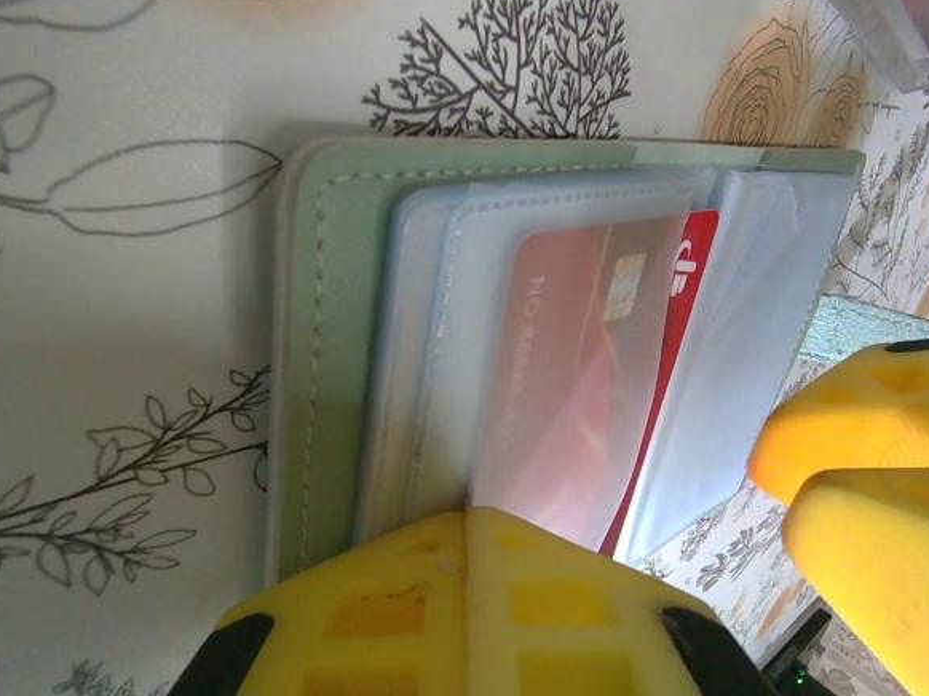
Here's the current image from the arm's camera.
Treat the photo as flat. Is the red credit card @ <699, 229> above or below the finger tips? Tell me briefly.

The red credit card @ <699, 229> appears above the finger tips in the photo.

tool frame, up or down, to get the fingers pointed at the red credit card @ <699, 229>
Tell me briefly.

Shift up.

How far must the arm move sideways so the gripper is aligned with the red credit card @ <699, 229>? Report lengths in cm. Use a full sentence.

Measured left/right from the fingertips, the red credit card @ <699, 229> sits 4.2 cm right.

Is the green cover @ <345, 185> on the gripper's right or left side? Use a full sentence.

In this image, the green cover @ <345, 185> sits on the gripper's left.

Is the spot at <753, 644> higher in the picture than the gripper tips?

No.

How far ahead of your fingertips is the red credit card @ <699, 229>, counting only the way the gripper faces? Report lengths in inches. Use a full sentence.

The approach depth from the fingertips to the red credit card @ <699, 229> is about 1.5 in.

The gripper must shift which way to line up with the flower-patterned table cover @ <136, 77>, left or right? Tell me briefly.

The flower-patterned table cover @ <136, 77> lies to the gripper's left.

